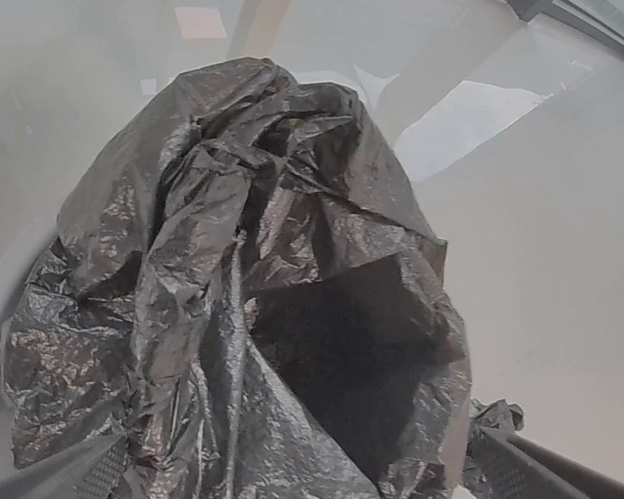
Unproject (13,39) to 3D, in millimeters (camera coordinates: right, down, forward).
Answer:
(-387, -280, 359)

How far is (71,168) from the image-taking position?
14.05 inches

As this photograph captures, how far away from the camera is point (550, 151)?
30.25 inches

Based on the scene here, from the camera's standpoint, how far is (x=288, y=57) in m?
0.524

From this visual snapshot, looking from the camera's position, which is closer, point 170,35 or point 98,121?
point 98,121

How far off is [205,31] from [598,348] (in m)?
0.930

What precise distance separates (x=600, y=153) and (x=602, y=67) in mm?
708

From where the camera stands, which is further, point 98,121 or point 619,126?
point 619,126

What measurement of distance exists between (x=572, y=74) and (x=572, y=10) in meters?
0.420

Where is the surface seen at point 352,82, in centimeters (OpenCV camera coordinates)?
(6.7, -26.7, 56.8)

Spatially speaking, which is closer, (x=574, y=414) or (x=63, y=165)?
(x=63, y=165)

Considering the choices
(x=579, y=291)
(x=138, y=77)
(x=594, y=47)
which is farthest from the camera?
(x=594, y=47)

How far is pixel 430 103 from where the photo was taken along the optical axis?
62.5 centimetres

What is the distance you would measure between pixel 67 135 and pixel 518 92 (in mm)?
914

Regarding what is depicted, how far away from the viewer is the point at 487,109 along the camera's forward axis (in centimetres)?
70.1

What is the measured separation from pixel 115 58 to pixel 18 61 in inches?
5.07

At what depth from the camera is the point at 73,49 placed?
0.391 metres

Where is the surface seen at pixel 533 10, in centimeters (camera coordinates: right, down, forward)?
(69.5, -73.8, 93.9)

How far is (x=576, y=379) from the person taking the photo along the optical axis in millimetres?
597

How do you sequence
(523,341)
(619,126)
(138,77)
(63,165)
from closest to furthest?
(63,165), (138,77), (523,341), (619,126)

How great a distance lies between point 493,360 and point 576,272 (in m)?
0.339

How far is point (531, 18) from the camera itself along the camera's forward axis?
0.967 m

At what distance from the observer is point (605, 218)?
81.4 centimetres
